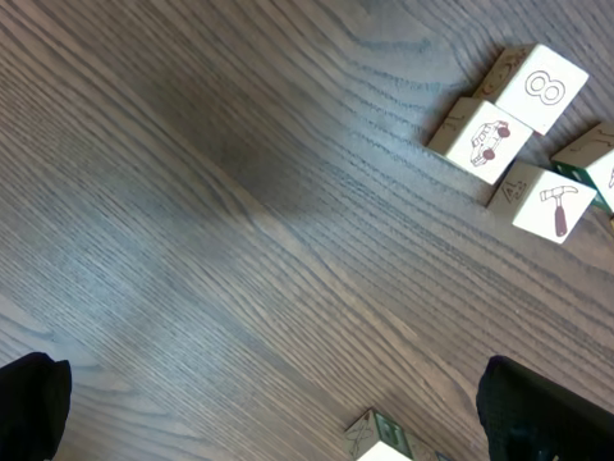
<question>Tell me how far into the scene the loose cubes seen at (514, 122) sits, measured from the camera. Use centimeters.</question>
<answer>roughly 19.3 cm</answer>
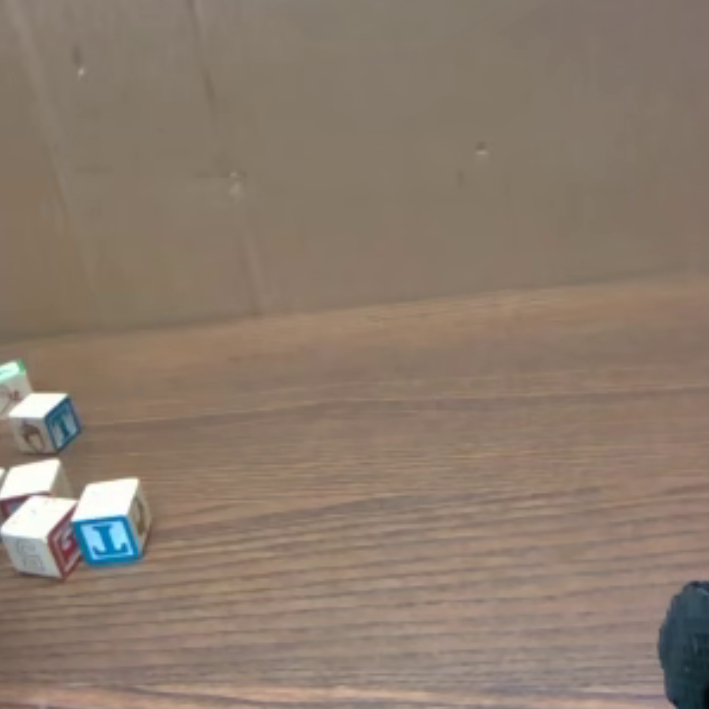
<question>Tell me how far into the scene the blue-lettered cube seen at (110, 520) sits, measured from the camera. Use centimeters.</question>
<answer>roughly 38.5 cm</answer>
